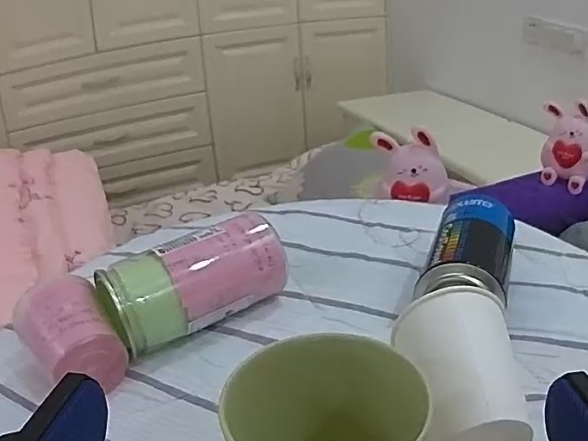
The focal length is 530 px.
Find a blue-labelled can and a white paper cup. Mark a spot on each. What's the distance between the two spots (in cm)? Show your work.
Blue-labelled can: at (470, 253), depth ~ 34.8 cm
White paper cup: at (451, 332), depth ~ 27.6 cm
Difference across the image ~ 4.9 cm
Depth difference = 34.8 - 27.6 = 7.2 cm
Distance = sqrt(difference across the image**2 + depth difference**2) = sqrt(4.9**2 + 7.2**2) = 8.7 cm
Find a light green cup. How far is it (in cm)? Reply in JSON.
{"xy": [322, 417], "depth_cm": 23.5}
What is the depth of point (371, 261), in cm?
45.6
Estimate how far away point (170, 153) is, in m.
1.993
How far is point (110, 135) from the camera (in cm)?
186.7
